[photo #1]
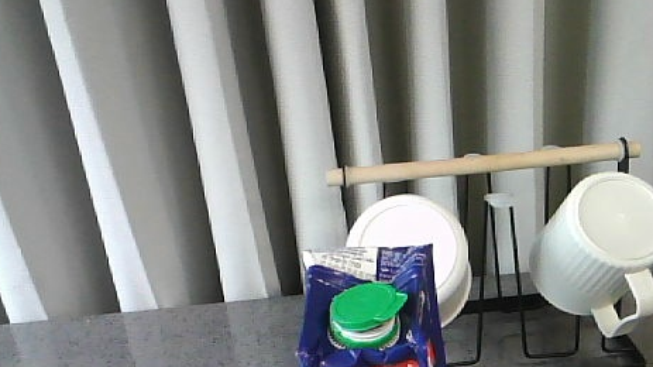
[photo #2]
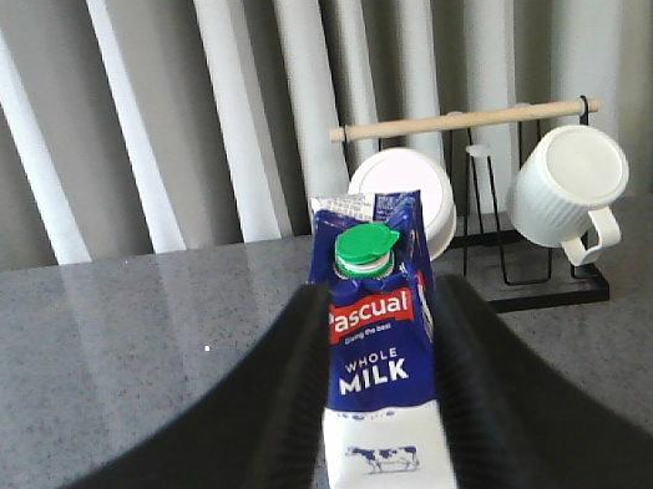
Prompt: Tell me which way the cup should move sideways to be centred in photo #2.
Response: left

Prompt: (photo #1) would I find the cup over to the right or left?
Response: right

